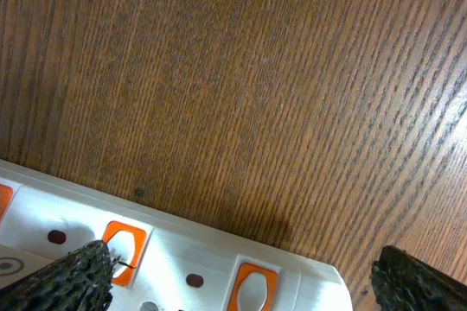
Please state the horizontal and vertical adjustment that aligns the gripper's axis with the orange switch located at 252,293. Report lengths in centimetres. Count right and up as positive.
0.3, -2.4

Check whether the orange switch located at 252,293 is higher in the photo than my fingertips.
no

